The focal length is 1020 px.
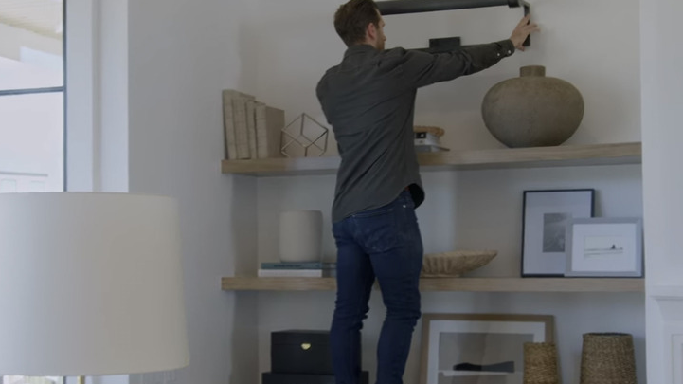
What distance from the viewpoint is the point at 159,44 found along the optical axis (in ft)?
12.4

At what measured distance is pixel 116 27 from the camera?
358cm

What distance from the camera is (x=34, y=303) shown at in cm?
193

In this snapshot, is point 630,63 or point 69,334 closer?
point 69,334

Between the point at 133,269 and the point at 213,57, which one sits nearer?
the point at 133,269

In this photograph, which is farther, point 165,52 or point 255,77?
point 255,77

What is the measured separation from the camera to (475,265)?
12.8 ft

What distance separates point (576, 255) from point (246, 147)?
141 cm

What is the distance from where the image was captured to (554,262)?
397 centimetres

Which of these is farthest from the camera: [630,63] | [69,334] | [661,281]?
[630,63]

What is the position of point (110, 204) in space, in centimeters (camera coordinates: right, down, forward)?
(-45, 2, 199)

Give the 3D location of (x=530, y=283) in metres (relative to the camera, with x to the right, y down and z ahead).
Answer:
(0.70, 0.34, 3.76)

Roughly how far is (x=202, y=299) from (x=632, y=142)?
5.76 ft

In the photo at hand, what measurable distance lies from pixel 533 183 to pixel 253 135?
46.3 inches

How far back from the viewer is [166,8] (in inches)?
151

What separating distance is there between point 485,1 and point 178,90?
4.12 ft

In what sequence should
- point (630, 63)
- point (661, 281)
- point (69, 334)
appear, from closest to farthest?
point (69, 334), point (661, 281), point (630, 63)

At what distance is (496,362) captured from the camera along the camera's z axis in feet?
13.3

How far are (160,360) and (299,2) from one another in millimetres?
2799

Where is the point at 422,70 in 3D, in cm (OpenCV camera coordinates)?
(29, -43, 363)

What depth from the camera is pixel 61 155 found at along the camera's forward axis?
3.51 m

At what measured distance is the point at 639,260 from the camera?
3772mm

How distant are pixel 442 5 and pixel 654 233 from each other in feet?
4.23
